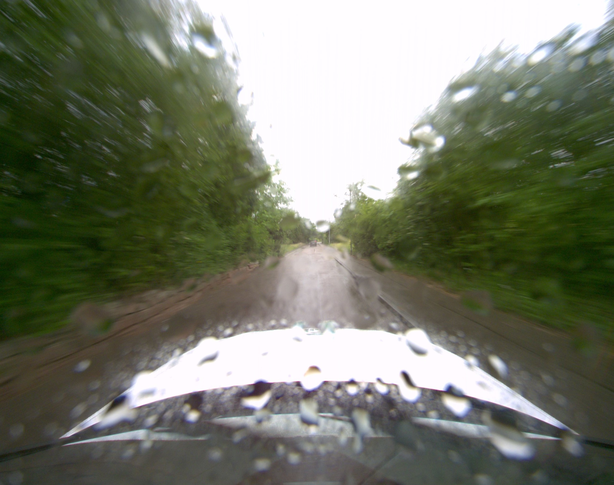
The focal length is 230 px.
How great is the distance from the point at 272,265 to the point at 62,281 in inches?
456

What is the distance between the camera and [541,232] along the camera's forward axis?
3787mm

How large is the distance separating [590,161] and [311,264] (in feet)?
41.5

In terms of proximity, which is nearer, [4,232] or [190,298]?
[4,232]

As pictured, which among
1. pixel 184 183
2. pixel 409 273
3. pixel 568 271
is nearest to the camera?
pixel 568 271

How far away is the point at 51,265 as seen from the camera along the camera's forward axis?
277 cm

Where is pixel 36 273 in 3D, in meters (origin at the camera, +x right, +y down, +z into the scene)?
(-3.11, 0.36, 2.59)

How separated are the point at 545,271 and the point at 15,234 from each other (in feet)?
25.6

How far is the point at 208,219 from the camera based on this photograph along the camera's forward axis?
7384mm

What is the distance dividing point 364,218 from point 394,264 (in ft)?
11.3

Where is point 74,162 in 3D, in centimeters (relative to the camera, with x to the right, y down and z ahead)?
(-283, -93, 274)

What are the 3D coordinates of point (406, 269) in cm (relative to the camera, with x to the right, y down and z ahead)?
(367, 109, 888)

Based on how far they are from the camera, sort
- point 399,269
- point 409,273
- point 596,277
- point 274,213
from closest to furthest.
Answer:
point 596,277 < point 409,273 < point 399,269 < point 274,213

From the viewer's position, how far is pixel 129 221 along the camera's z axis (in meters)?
4.32

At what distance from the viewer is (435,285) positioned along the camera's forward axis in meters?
6.54

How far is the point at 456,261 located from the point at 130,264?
7.54 meters

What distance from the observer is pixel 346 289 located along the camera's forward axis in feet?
23.9

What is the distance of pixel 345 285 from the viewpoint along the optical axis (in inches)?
310

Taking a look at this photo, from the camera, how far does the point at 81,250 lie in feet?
8.89

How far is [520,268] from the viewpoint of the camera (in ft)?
16.4

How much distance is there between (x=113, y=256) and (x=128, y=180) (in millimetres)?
1474

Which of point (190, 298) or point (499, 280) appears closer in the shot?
point (499, 280)

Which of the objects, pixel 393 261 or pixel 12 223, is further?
pixel 393 261
